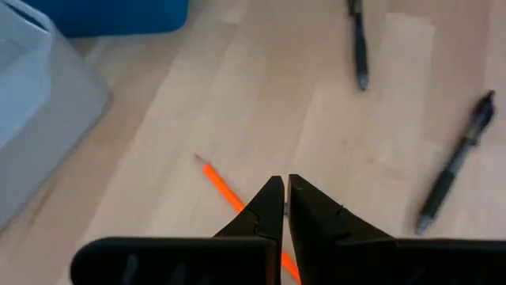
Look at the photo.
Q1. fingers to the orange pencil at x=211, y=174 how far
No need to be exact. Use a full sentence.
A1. Measured from the fingertips, the orange pencil at x=211, y=174 is 11 centimeters away.

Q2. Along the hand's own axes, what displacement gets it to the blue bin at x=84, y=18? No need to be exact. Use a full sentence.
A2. The fingertips will meet the blue bin at x=84, y=18 after a gripper-frame move of 18 centimeters to the left, 9 centimeters up and 18 centimeters forward.

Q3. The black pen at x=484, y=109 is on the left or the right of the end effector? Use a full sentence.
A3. The black pen at x=484, y=109 is positioned to the gripper's right.

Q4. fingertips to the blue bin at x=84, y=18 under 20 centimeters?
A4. Nope.

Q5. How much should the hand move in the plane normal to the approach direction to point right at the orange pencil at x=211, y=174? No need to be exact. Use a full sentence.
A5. To center the orange pencil at x=211, y=174 on the tool axis, the gripper moves 5 centimeters to the left and 4 centimeters down.

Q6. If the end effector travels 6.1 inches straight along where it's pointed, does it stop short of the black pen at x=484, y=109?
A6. Nope.

